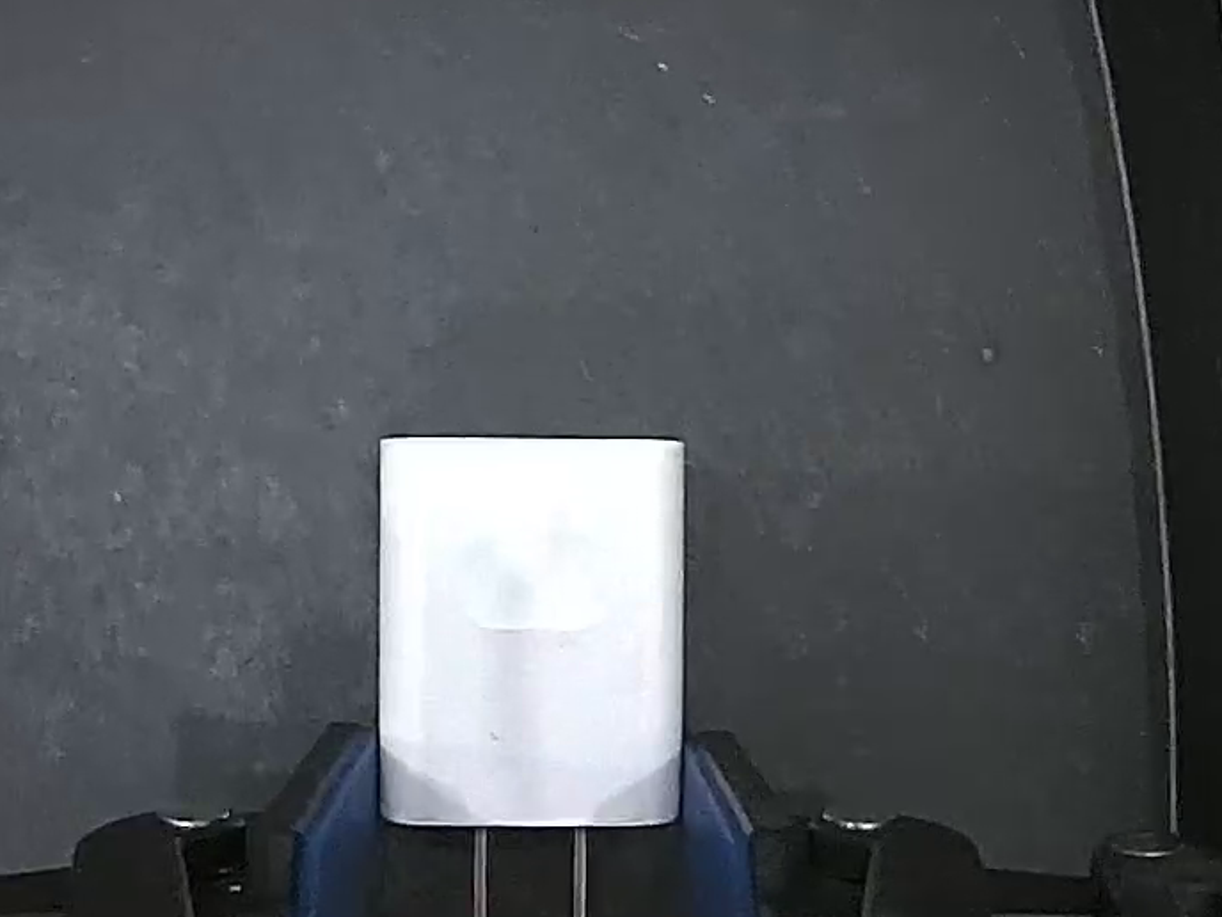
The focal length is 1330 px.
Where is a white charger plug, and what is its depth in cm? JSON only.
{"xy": [531, 619], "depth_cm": 15.4}
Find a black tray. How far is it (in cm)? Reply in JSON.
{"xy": [318, 157], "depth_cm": 18.1}
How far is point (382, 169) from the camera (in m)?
0.181
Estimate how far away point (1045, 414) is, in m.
0.178
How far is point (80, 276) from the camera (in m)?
0.178
